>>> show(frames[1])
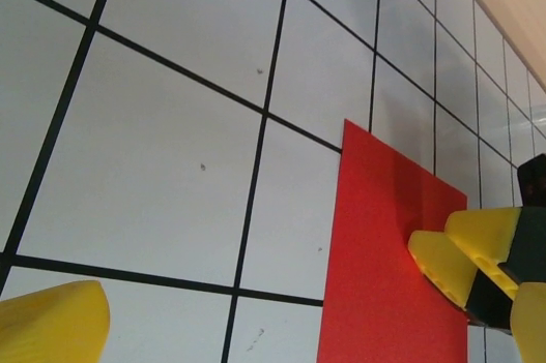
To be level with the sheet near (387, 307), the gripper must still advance 5.6 inches.
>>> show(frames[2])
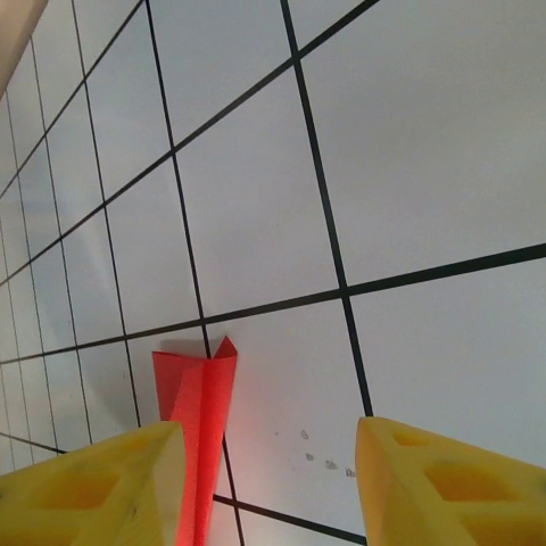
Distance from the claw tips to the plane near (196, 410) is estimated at 6.0 inches.
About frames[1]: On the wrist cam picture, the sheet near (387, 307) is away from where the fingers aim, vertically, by 6.1 inches down.
